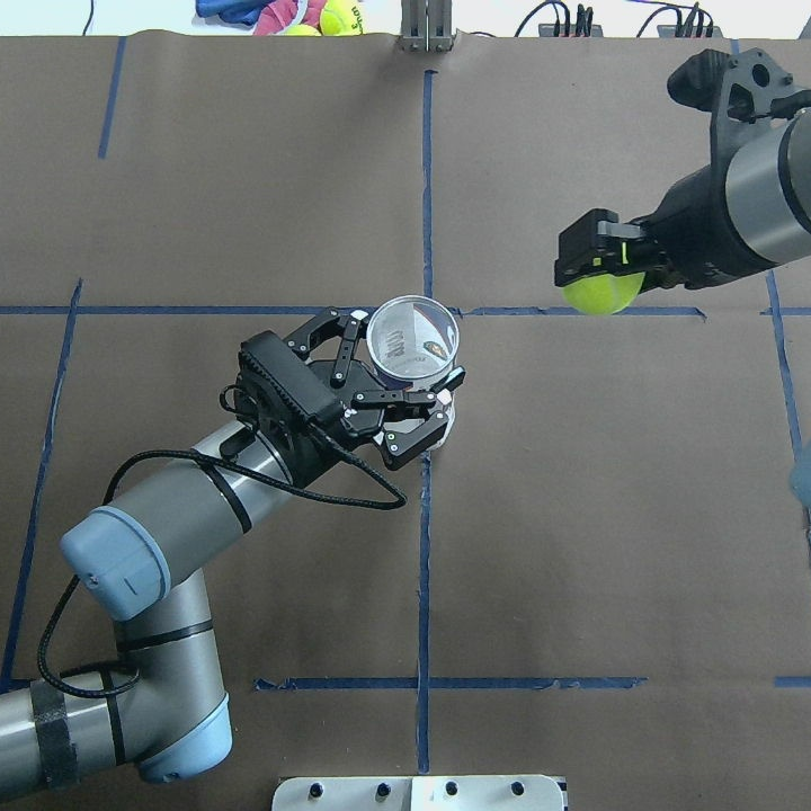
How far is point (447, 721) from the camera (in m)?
0.743
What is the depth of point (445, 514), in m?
0.816
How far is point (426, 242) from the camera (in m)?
0.929
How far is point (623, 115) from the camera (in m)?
0.995
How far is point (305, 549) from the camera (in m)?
0.799
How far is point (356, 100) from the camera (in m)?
1.005
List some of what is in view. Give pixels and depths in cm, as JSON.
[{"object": "blue cloth", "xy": [247, 12], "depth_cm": 117.0}, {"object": "aluminium frame post", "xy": [426, 25], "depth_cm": 99.2}, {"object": "spare tennis ball on desk", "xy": [337, 17], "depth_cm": 111.5}, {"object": "pink cloth", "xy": [278, 14], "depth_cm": 116.4}]
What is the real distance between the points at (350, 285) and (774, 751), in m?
0.644
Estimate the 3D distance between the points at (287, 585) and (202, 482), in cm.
27.0
